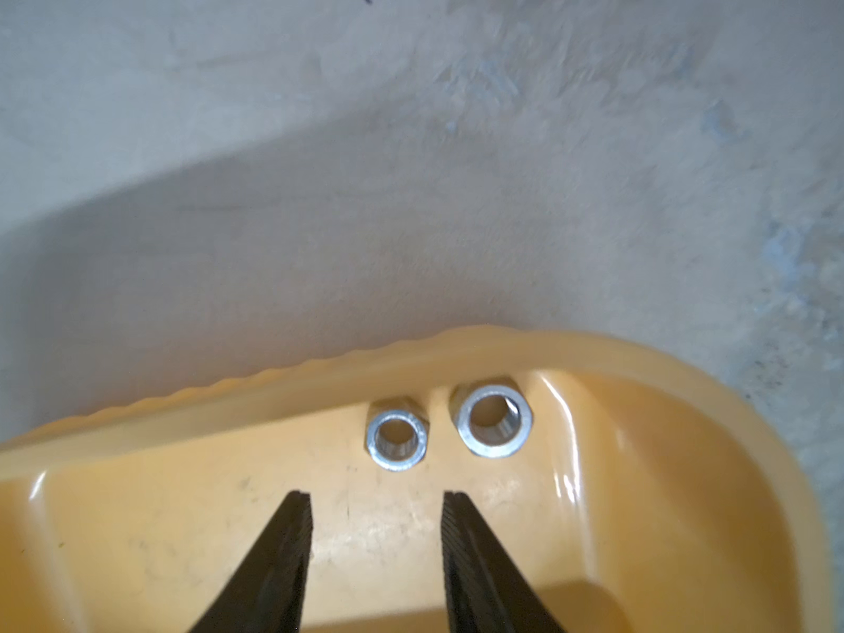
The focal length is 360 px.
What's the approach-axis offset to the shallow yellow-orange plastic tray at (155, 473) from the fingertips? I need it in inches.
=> ~1.4 inches.
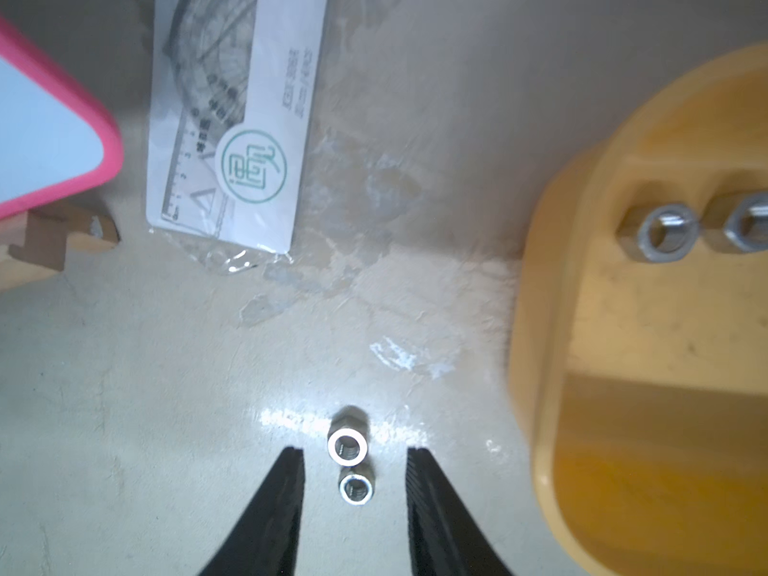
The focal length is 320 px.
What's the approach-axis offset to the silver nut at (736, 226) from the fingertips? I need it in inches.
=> ~2.8 inches.
